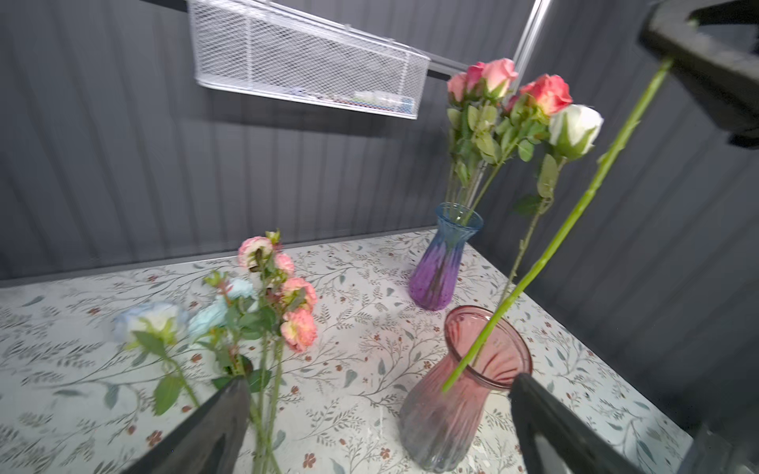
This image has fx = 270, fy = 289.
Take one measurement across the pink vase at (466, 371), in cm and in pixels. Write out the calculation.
True span ~ 22.0 cm
Edges: (405, 449), (506, 322)
Apparent span = sqrt((506 - 405)**2 + (449 - 322)**2) = 162 px
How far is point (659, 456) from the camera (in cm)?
45.8
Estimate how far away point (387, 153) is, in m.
0.731
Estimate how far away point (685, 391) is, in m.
0.547
